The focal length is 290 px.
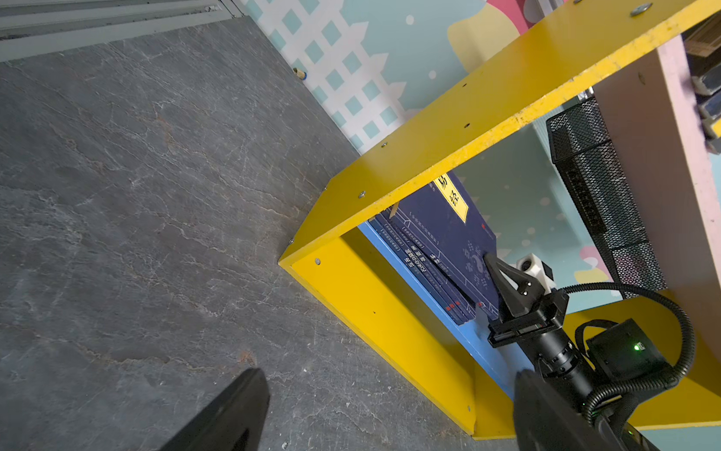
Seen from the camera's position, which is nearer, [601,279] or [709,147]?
[709,147]

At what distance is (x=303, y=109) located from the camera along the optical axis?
55.5 cm

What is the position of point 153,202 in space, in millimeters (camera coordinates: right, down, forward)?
(-201, -21, 307)

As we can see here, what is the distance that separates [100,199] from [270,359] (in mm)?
210

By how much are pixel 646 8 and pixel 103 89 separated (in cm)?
46.8

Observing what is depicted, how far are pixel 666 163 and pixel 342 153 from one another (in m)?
0.48

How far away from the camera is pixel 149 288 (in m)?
0.28

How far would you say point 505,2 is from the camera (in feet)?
1.53

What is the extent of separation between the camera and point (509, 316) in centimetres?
35.1

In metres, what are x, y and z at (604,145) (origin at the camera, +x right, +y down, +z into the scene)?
(0.348, -0.106, 0.379)

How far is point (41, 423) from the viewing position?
20.9 cm

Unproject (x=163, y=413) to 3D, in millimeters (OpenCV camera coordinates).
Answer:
(-155, 140, 250)

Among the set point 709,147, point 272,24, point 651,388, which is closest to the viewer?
point 709,147

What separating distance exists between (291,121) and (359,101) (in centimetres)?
17.7

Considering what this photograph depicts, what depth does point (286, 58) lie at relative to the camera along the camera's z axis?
0.61m

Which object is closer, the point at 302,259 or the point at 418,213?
the point at 418,213

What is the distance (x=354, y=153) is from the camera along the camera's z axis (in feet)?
2.08

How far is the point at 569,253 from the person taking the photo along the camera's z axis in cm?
70.6

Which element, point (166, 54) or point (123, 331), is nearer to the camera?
point (123, 331)

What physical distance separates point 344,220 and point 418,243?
0.267ft

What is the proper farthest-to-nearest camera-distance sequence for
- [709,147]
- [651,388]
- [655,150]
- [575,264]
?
[575,264], [651,388], [655,150], [709,147]

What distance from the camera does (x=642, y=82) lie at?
201 millimetres
